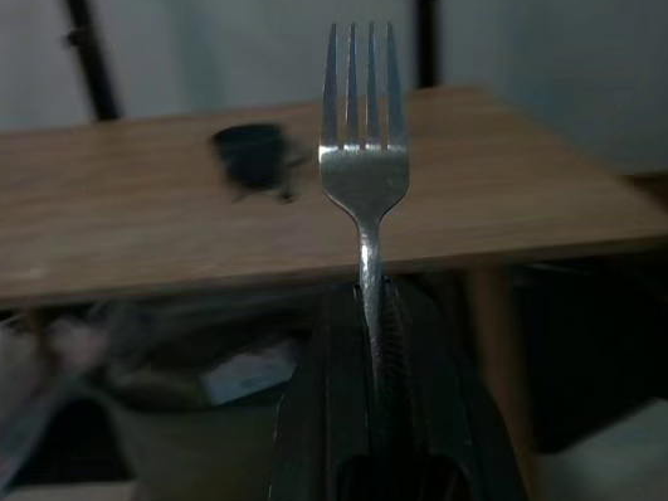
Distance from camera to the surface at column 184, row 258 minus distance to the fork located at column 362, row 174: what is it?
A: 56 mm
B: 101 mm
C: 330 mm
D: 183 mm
C: 330 mm
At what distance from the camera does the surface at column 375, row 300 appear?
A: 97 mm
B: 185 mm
A: 97 mm
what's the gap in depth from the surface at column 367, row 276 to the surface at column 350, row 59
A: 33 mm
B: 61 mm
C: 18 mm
A: 33 mm
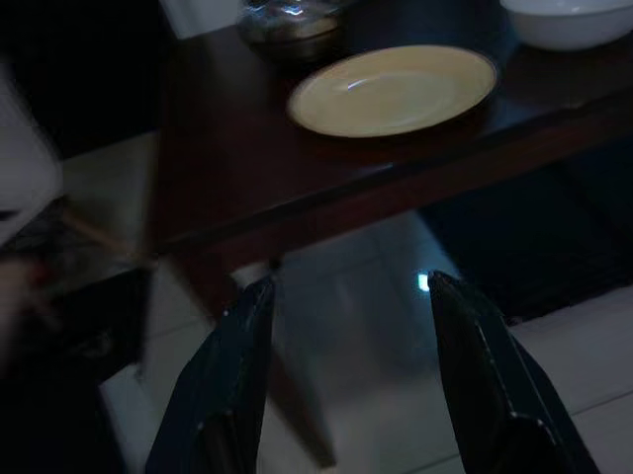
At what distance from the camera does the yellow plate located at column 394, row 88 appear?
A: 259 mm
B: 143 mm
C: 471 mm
C: 471 mm
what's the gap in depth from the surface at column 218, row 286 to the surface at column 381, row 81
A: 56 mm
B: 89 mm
B: 89 mm
